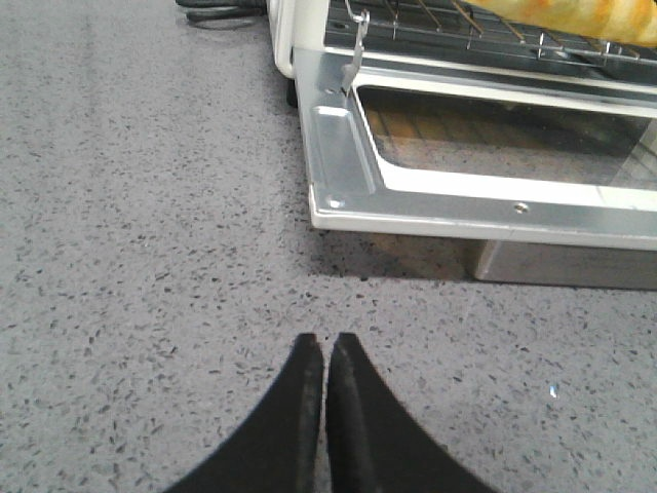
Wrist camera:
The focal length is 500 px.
line length the spot at pixel (134, 331) to the open door @ (344, 165) - 98 millimetres.
range to the open door @ (344, 165) - 202 millimetres.
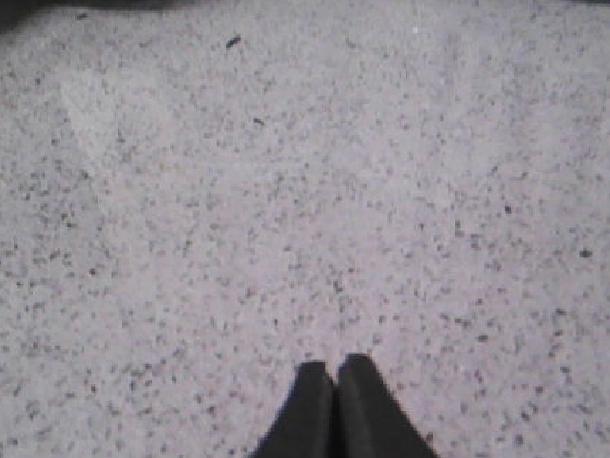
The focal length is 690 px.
line length the spot at pixel (580, 390) to the spot at pixel (468, 350) - 27 millimetres.
range to the spot at pixel (47, 257) - 214 millimetres.
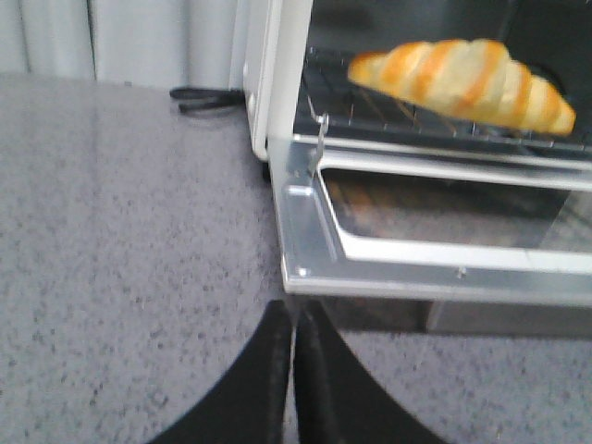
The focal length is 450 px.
line length the spot at pixel (429, 349) to the spot at pixel (221, 428) - 173 millimetres.
range to the spot at pixel (227, 258) - 262 millimetres.
